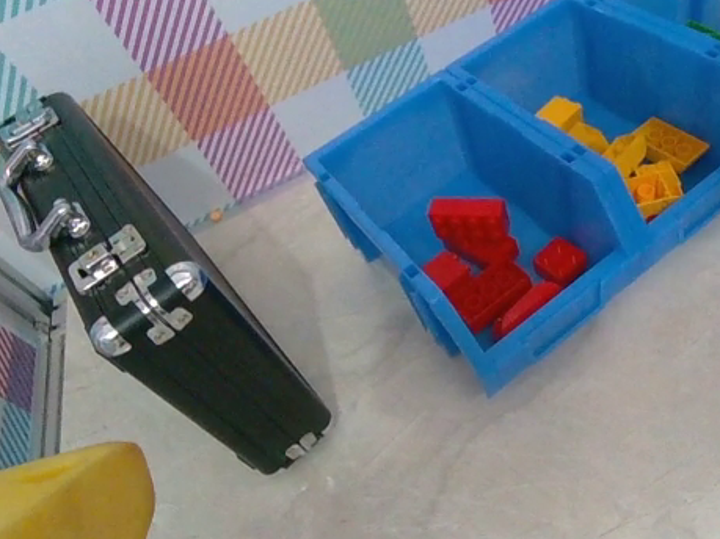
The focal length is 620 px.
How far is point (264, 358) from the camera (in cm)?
38.1
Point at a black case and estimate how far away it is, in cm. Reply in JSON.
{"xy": [163, 314], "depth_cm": 31.7}
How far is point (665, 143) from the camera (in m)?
0.55
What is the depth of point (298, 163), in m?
0.71
